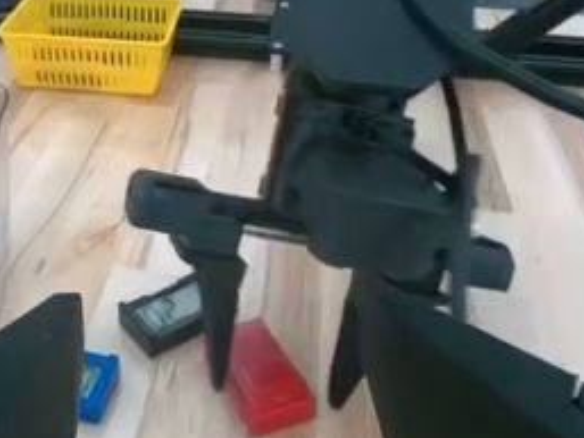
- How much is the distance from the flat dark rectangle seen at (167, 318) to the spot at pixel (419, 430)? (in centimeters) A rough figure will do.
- About 34 centimetres
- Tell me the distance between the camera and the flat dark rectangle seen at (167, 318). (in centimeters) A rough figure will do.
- About 42 centimetres
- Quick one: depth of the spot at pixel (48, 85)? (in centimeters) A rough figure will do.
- About 64 centimetres
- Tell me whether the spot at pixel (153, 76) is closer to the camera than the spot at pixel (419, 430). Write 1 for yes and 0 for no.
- 0
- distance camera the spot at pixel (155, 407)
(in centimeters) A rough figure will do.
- About 38 centimetres
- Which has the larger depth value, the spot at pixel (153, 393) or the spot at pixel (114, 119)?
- The spot at pixel (114, 119)
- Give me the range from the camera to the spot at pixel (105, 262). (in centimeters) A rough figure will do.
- About 47 centimetres
